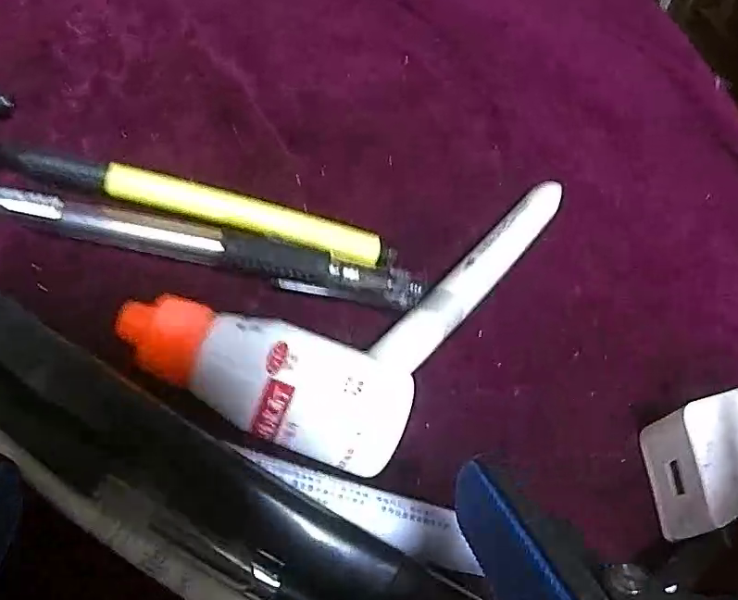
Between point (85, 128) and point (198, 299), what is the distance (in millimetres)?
74

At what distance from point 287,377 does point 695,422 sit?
0.144 meters

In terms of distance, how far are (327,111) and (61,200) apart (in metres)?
0.109

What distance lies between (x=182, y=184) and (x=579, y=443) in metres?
0.149

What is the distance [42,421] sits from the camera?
0.327ft

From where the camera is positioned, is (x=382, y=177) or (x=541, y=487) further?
(x=382, y=177)

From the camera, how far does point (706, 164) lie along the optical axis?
0.341m

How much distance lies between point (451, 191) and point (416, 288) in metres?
0.056

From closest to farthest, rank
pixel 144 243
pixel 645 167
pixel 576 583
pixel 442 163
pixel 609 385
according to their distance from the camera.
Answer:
1. pixel 576 583
2. pixel 144 243
3. pixel 609 385
4. pixel 442 163
5. pixel 645 167

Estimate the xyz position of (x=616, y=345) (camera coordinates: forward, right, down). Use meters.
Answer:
(0.207, 0.097, 0.017)

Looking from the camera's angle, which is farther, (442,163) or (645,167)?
(645,167)

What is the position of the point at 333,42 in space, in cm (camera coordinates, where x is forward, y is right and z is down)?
(23.8, -1.2, -11.6)

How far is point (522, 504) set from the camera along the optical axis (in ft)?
0.318

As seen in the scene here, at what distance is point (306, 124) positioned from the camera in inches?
7.94

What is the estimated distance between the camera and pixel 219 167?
0.578ft

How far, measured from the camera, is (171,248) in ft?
0.486

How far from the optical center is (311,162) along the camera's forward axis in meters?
0.192

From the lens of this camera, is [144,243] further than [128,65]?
No

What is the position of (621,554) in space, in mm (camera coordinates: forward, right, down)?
(163, 88, 82)

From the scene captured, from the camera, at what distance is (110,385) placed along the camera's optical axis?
0.103 meters

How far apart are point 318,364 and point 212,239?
5.0 cm

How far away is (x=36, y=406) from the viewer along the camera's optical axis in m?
0.099

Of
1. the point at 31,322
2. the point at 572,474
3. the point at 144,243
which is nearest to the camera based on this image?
the point at 31,322
